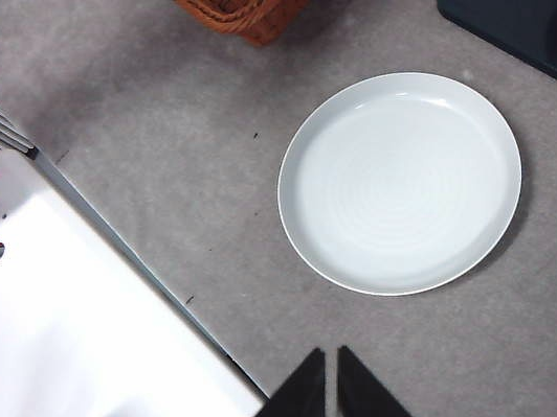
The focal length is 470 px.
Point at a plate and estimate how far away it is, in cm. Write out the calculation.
Location: (301, 224)
Opposite edges: (277, 184), (521, 184)
Span in pixels = 521 - 277 = 244 px
Actual span ≈ 18.7 cm
Depth = focal length × actual span / span in pixels = 470 × 18.7 / 244 = 36.0 cm
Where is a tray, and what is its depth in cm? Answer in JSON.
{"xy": [530, 36], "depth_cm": 37.9}
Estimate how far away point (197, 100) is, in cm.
46.0
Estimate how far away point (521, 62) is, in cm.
38.0
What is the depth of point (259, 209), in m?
0.41
